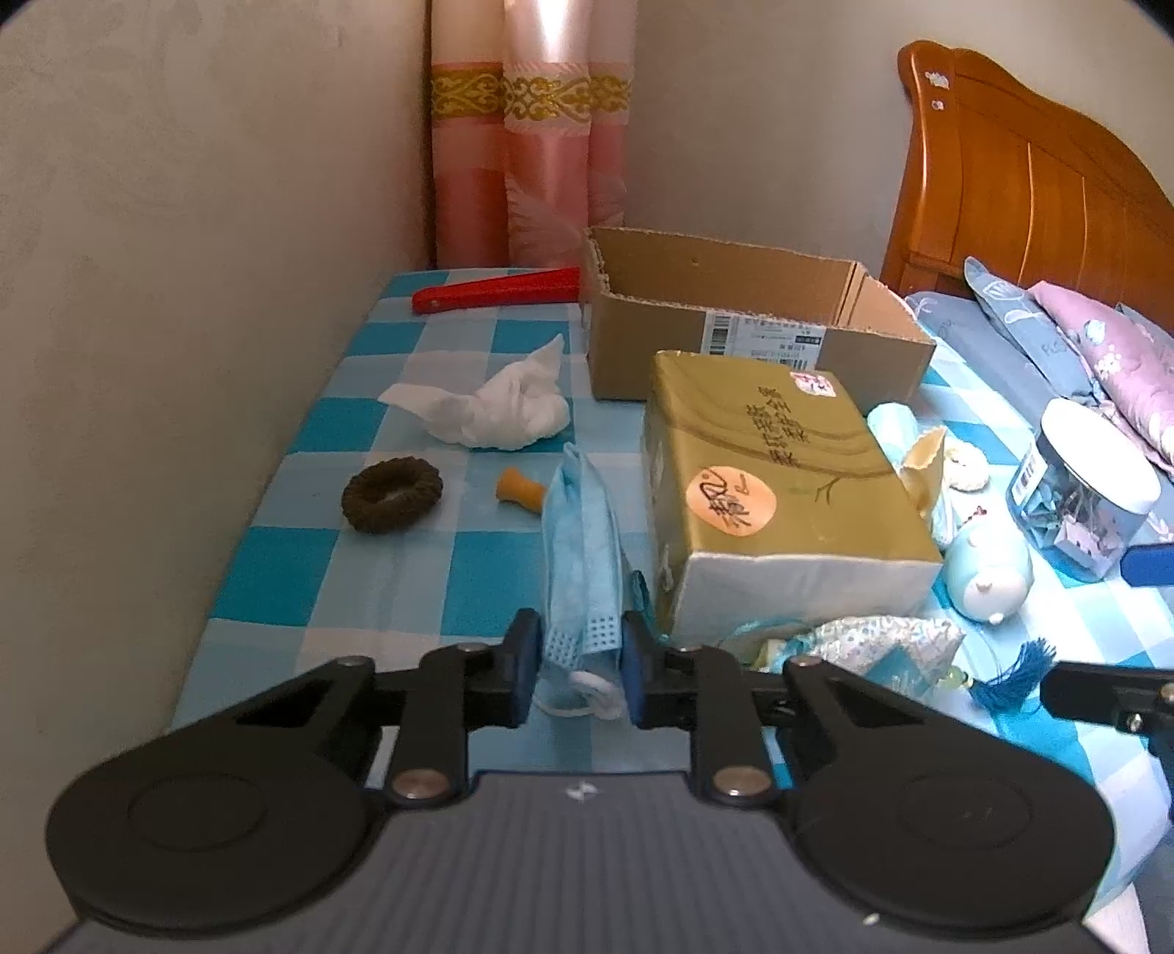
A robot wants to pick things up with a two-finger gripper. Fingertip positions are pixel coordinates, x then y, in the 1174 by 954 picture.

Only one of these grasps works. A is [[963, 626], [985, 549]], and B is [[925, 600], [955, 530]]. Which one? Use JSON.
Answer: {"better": "A", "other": "slips"}

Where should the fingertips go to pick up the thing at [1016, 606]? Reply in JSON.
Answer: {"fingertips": [[936, 542], [1021, 627]]}

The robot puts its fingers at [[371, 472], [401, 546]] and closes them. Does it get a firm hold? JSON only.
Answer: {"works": true}

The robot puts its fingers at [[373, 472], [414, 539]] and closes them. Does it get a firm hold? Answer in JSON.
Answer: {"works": true}

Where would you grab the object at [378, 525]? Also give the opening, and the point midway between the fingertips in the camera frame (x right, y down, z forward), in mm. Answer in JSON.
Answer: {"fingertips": [[316, 498], [482, 508]], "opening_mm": 83, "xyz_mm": [-85, 5, 243]}

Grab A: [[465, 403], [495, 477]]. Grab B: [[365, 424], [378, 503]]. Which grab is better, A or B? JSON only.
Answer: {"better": "A", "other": "slips"}

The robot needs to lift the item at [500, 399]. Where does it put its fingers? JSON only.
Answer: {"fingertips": [[469, 377], [590, 406]]}

